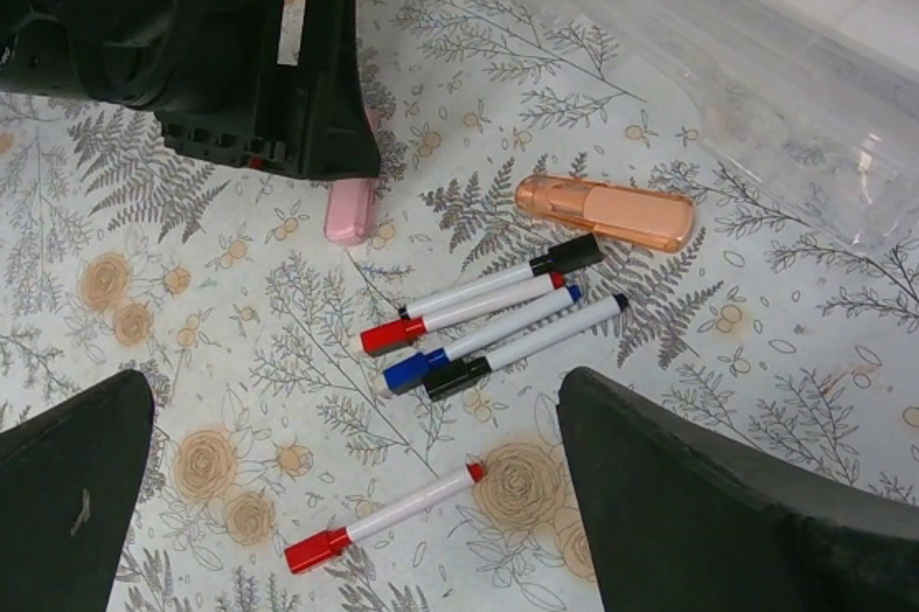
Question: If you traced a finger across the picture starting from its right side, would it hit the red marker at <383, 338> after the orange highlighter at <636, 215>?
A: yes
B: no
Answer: A

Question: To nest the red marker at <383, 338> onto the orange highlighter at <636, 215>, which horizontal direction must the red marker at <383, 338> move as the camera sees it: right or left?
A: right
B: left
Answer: A

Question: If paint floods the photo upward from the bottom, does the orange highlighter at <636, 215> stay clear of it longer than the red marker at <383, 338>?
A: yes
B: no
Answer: A

